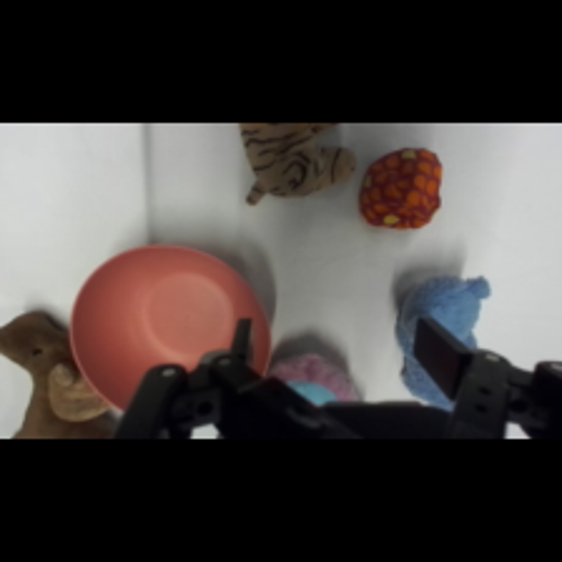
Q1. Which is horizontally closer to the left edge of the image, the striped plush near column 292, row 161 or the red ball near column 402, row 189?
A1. The striped plush

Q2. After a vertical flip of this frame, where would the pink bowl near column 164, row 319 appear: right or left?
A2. Left

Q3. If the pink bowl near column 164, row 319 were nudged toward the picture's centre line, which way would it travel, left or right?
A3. Right

